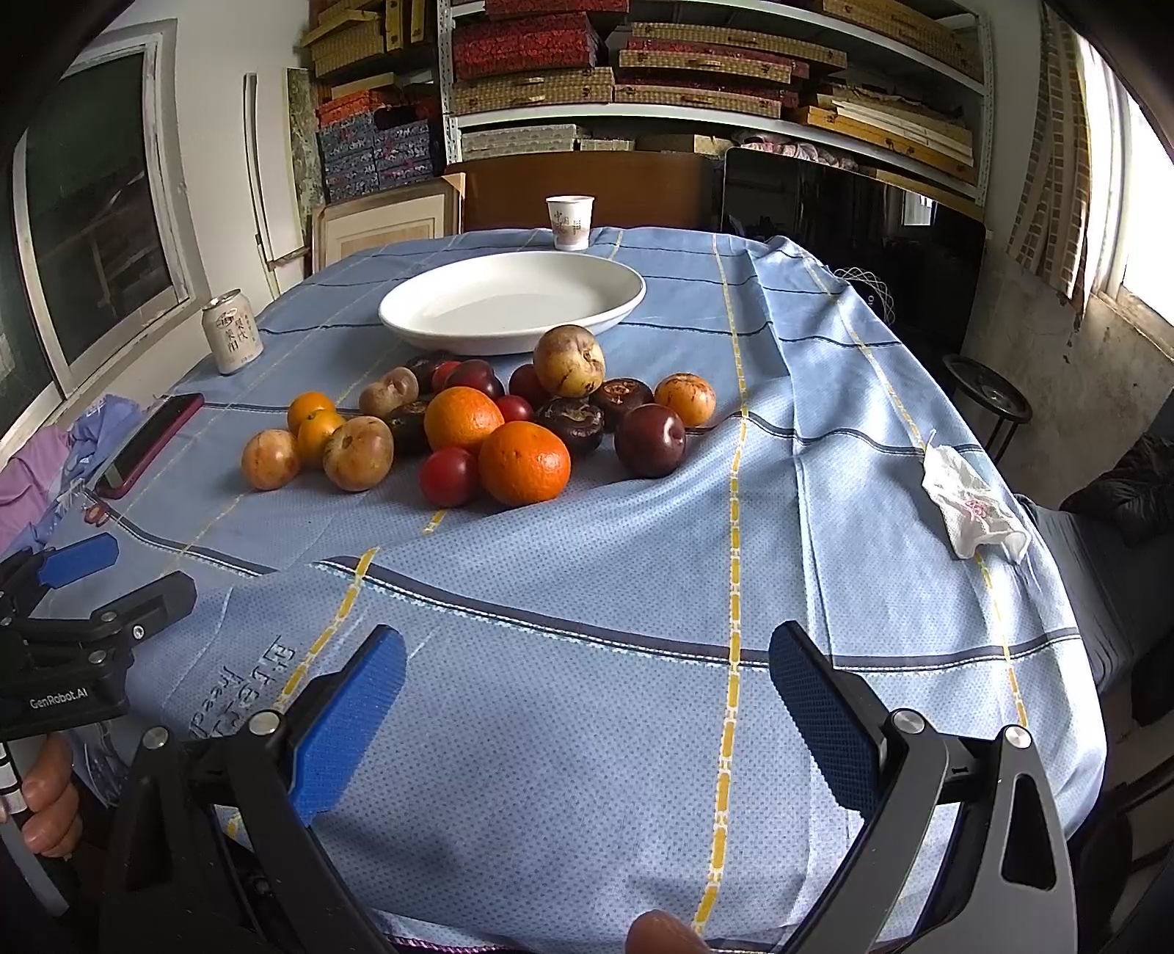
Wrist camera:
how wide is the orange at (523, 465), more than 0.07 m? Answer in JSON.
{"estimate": false}
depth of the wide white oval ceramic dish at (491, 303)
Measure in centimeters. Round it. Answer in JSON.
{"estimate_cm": 44}
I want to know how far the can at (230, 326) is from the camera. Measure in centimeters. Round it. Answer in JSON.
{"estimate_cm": 36}
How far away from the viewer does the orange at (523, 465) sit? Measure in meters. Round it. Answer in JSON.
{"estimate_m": 0.22}
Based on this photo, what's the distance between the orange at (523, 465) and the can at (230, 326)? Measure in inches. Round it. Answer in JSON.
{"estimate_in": 17}
